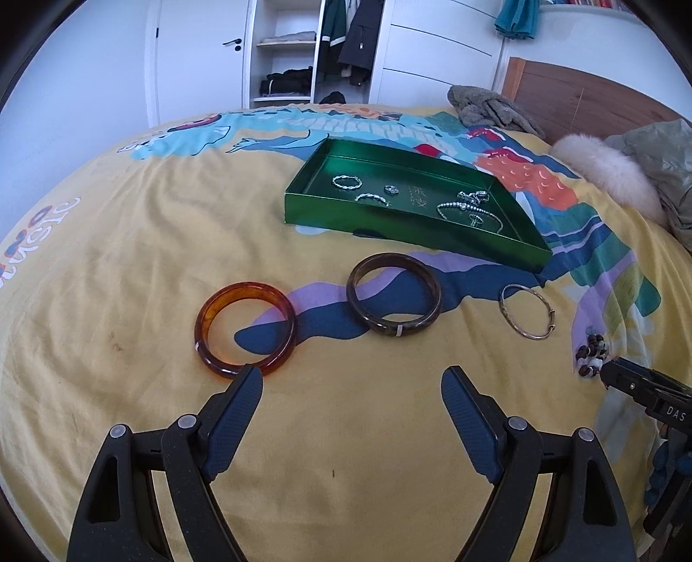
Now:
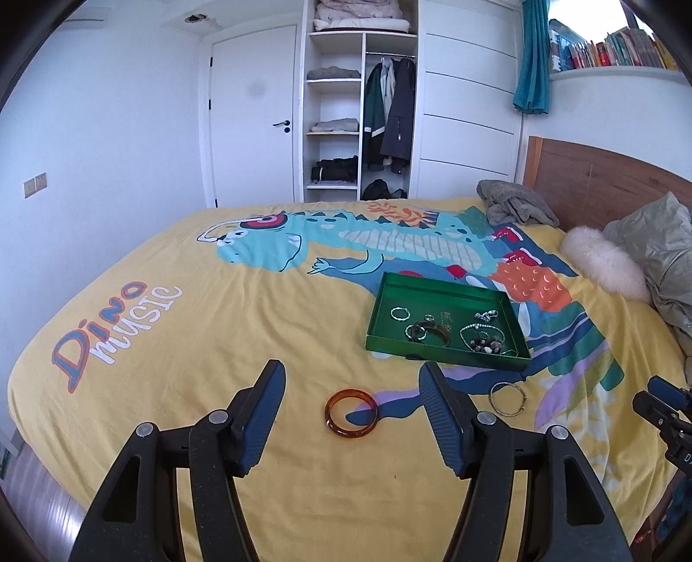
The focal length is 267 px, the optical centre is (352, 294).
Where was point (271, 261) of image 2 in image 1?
[187, 148]
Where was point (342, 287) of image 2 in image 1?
[267, 157]
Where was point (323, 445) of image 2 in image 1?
[186, 394]
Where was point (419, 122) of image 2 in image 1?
[385, 32]
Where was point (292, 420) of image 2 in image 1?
[145, 343]
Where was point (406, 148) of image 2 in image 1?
[368, 57]
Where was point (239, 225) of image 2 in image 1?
[166, 131]
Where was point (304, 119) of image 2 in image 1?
[256, 30]
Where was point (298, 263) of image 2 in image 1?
[218, 145]
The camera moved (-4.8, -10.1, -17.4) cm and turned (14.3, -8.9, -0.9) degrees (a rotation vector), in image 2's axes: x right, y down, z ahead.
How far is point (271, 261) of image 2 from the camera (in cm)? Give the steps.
Match in image 1: (187, 148)
Lens distortion: too large to triangulate
Estimated depth ≈ 69.6 cm
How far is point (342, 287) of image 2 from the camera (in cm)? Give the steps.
Match in image 1: (267, 157)
Lens distortion: too large to triangulate
Estimated depth ≈ 59.9 cm
